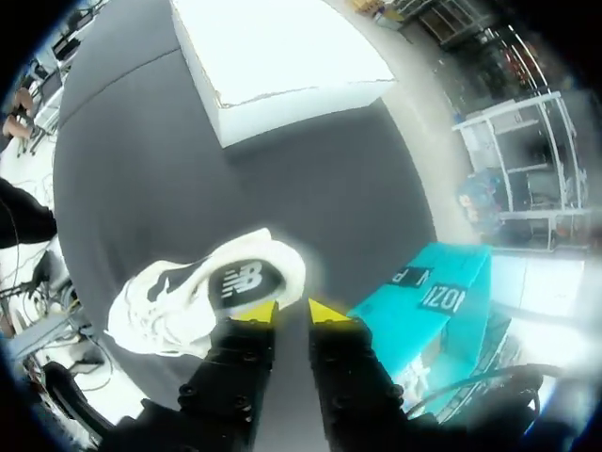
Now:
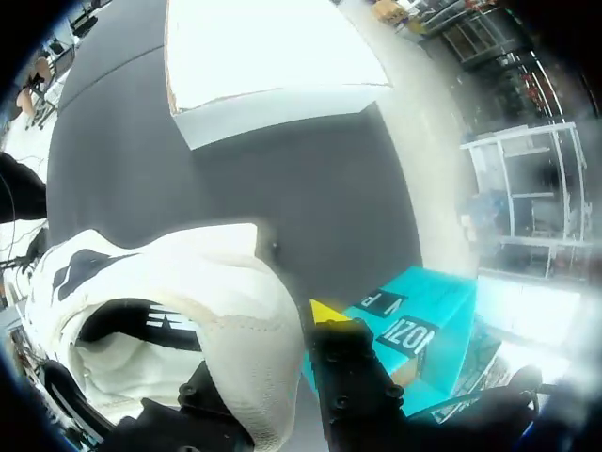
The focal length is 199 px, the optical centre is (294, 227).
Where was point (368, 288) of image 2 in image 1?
[394, 268]
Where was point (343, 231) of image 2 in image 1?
[370, 215]
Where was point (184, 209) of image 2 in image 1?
[221, 207]
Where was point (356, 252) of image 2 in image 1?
[382, 234]
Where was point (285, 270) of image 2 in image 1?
[324, 256]
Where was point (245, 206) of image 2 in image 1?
[282, 199]
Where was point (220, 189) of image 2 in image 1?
[256, 185]
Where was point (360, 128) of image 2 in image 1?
[370, 121]
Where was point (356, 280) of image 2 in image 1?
[386, 259]
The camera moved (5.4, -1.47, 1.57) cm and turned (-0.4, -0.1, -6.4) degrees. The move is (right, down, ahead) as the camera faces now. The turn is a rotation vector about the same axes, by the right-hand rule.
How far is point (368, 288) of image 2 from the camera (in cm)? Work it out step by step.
In image 1: (394, 268)
Lens distortion: too large to triangulate
Depth by eye ≈ 32.1 cm
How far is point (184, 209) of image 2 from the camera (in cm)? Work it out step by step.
In image 1: (221, 207)
Lens distortion: too large to triangulate
Depth by eye ≈ 23.7 cm
